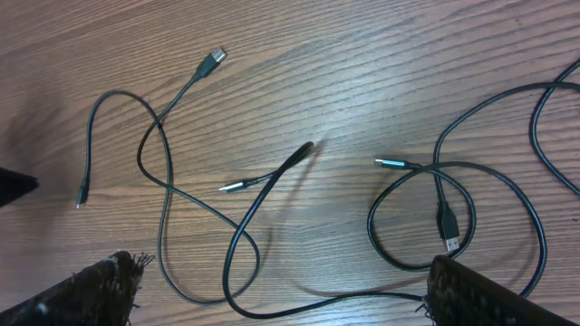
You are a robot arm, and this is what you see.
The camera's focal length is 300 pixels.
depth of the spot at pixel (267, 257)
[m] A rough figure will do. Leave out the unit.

0.34

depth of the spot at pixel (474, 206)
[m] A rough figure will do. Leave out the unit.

0.28

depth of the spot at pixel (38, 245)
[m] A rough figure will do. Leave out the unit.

0.43

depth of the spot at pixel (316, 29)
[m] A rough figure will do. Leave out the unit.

0.30

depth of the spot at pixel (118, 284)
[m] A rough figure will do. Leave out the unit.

0.09

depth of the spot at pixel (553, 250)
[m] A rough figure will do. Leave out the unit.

0.27

